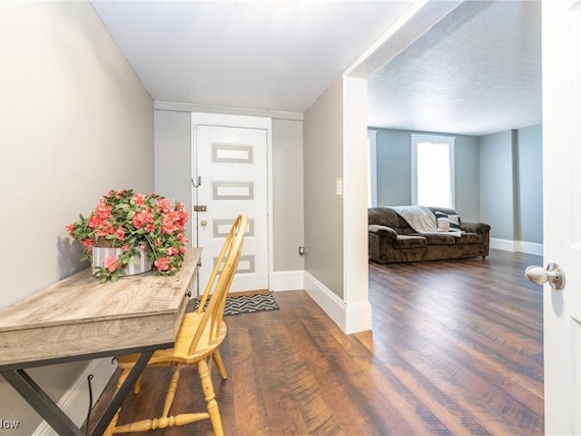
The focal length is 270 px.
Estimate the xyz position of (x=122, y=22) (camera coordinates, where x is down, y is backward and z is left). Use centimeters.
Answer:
(-117, -163, 101)

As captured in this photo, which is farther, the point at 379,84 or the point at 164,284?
the point at 379,84

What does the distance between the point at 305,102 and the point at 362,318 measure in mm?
2215

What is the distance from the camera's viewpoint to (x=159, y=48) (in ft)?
6.28

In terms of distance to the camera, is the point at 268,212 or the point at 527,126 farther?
the point at 527,126

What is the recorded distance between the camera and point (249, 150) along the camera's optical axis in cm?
318

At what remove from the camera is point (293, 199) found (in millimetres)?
3328

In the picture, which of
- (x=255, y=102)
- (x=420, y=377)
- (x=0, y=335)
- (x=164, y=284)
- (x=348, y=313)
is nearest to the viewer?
(x=0, y=335)

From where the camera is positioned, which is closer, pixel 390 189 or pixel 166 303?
pixel 166 303

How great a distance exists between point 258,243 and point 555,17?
113 inches

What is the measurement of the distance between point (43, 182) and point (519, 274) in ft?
16.8

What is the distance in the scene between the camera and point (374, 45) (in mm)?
1830

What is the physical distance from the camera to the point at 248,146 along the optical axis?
3.17m

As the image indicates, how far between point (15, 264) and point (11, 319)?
0.26m

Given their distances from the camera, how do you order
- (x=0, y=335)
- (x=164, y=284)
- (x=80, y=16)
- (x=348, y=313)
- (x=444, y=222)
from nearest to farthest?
(x=0, y=335) → (x=164, y=284) → (x=80, y=16) → (x=348, y=313) → (x=444, y=222)

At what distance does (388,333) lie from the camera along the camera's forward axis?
219 cm

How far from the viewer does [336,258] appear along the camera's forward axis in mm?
2424

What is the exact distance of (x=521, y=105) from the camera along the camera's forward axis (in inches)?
160

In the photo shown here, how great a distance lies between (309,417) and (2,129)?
1.68 m

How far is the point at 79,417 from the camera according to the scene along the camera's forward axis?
50.6 inches

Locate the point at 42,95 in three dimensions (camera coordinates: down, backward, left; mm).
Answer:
(-480, -1061, 971)

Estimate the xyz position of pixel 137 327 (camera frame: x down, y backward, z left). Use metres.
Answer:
(0.33, -0.81, 0.46)

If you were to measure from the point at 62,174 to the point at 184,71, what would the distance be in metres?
1.46
